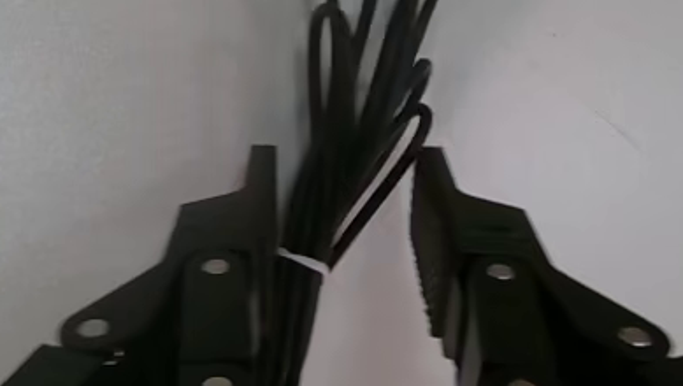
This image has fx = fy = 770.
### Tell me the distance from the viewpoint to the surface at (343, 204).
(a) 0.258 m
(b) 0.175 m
b

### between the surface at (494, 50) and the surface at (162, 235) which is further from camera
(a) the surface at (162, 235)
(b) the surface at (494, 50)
b

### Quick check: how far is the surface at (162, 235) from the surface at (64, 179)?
0.025 m

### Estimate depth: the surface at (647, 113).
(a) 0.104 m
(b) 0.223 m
b

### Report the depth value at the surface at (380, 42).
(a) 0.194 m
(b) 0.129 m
a

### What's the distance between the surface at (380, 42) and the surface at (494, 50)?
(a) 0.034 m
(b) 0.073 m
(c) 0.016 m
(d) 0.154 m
a

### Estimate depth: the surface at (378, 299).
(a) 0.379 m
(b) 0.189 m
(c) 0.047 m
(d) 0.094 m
b

